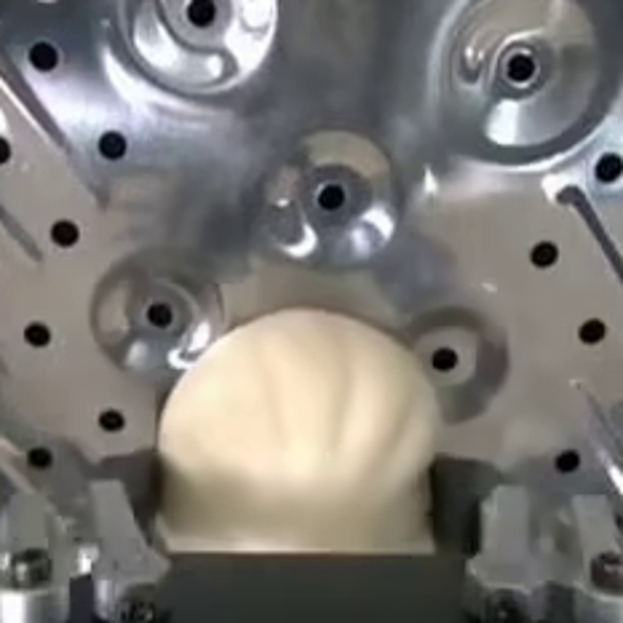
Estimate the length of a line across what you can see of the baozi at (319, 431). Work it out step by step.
Actual span ≈ 7.4 cm
Endpoints: (160, 429), (441, 433)
Span in pixels = √((441 - 160)² + (433 - 429)²) = 281 px
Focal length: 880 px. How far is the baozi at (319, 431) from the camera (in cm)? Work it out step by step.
Distance = focal length · actual span / span in pixels = 880 · 7.4 / 281 = 23.2 cm
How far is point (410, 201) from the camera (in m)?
0.207
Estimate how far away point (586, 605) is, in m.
0.147
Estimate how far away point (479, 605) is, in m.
0.148
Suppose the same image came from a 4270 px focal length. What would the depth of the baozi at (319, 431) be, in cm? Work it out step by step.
Distance = focal length · actual span / span in pixels = 4270 · 7.4 / 281 = 112.4 cm
